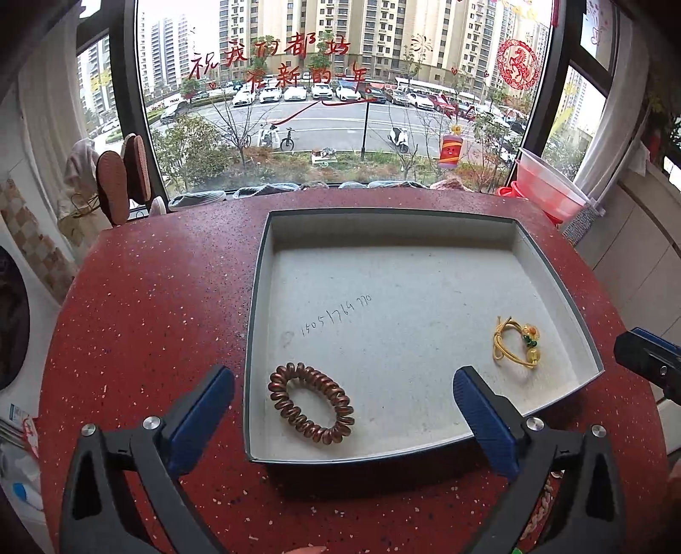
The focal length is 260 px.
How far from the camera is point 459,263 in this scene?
256mm

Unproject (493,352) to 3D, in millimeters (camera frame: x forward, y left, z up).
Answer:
(189, -125, -50)

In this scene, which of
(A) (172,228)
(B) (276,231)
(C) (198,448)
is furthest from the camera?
(A) (172,228)

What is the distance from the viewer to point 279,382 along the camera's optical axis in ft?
0.510

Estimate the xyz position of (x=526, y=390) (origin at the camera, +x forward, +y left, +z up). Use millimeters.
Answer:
(169, -153, -83)

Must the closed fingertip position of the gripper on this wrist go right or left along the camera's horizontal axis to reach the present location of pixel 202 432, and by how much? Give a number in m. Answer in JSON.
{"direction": "left", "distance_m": 0.050}

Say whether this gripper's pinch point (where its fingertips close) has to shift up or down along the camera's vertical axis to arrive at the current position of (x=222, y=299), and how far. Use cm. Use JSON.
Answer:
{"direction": "up", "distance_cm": 2.8}

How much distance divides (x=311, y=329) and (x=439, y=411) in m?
0.112

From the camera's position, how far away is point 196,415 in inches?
2.87

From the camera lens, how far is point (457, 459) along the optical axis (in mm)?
141

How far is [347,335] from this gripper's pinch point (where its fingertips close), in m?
0.066

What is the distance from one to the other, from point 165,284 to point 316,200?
7.95 inches

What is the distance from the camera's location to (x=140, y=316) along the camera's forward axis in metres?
0.193

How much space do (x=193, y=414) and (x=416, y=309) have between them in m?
0.184

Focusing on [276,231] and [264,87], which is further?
[264,87]

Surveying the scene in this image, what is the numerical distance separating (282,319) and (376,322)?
7.4 cm

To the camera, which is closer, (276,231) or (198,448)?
(198,448)

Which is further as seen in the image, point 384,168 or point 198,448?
point 384,168

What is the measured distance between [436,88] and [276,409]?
1111 mm

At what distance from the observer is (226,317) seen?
0.664 feet

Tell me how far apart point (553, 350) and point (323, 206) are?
304 mm

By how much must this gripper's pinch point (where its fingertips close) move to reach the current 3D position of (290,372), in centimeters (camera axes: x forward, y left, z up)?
(3.3, 3.4, -1.8)

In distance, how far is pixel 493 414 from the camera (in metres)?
0.072

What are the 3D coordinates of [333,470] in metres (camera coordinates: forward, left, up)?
(0.137, 0.006, -0.111)

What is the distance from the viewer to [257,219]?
28.7 cm

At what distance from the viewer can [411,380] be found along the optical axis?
0.175 meters

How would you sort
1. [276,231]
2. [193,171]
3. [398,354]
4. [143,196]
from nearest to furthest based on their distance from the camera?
[398,354]
[276,231]
[143,196]
[193,171]
